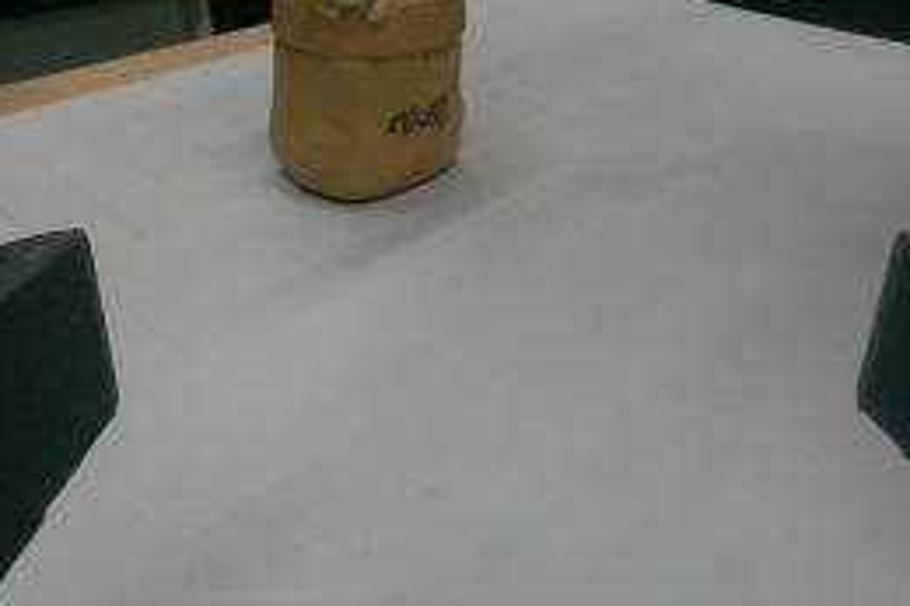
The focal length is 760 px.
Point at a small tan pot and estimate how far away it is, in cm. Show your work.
Location: (365, 92)
Edges: (274, 56), (460, 56)
Size in pixels = 460 - 274 = 186 px
Physical size ≈ 7.4 cm
Distance from the camera = focal length × physical size / size in pixels = 760 × 7.4 / 186 = 30.2 cm
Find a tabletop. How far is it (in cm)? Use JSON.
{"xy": [582, 464], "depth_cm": 20.2}
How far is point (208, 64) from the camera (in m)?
0.443
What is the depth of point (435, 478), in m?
0.197
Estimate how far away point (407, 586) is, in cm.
17.1
